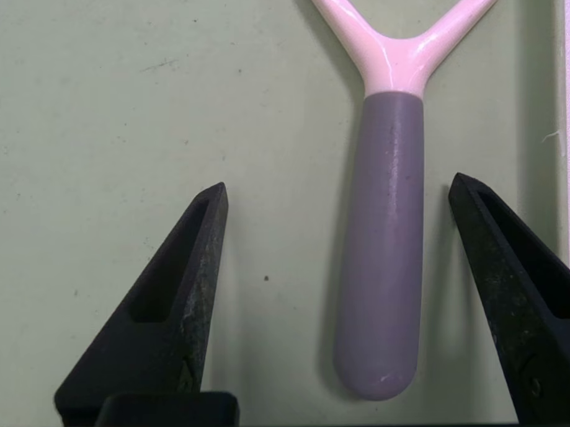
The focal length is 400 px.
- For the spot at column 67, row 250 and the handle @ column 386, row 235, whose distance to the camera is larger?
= spot at column 67, row 250
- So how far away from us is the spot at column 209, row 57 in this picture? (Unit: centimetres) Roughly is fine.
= 15
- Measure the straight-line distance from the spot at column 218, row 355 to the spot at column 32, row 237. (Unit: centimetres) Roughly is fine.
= 9
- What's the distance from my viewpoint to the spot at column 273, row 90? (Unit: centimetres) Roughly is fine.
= 14
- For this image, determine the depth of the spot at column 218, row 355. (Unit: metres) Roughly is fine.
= 0.15
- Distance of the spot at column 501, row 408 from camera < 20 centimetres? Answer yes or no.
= Yes
